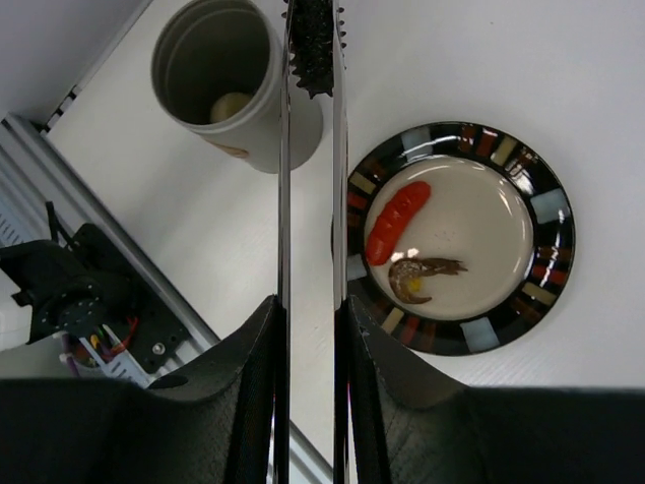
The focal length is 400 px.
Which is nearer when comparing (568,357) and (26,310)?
(26,310)

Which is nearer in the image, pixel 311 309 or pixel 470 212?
pixel 470 212

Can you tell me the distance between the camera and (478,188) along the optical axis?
1.273ft

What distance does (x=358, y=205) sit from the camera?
404 millimetres

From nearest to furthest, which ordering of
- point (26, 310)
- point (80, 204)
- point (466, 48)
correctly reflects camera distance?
point (26, 310) → point (466, 48) → point (80, 204)

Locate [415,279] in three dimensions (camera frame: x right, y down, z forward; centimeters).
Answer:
(9.2, 3.7, 39.2)

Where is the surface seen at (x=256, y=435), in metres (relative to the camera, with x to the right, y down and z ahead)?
(-0.013, 0.039, 0.079)

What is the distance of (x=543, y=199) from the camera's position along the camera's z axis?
365 millimetres

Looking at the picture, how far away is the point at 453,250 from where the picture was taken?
0.391 m

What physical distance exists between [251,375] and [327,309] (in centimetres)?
35.3

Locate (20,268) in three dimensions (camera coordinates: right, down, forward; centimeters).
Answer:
(-26.4, 2.4, 34.3)

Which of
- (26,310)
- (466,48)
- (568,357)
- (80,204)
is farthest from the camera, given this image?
(80,204)

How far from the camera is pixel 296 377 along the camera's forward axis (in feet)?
1.409

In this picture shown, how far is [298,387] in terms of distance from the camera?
16.88 inches

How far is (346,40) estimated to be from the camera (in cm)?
44.0

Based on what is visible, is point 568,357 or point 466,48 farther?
point 466,48

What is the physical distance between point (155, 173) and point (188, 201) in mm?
59

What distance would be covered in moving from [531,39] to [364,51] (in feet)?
0.552

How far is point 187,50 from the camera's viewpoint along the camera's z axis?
338 millimetres

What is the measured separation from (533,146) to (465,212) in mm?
92

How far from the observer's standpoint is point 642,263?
14.17 inches

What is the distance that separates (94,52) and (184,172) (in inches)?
9.49

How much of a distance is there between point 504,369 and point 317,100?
34.0 centimetres
